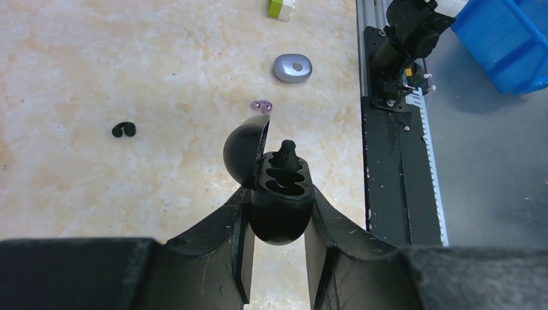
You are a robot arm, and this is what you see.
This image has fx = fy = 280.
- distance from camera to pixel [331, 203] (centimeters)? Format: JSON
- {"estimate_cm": 38.9}
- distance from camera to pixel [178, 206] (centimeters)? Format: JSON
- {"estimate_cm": 33.3}
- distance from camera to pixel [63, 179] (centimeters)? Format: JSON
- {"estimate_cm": 31.2}
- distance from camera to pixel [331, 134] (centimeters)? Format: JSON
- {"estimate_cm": 43.7}
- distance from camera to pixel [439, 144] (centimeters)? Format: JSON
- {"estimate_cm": 48.5}
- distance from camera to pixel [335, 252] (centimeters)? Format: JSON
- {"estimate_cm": 6.3}
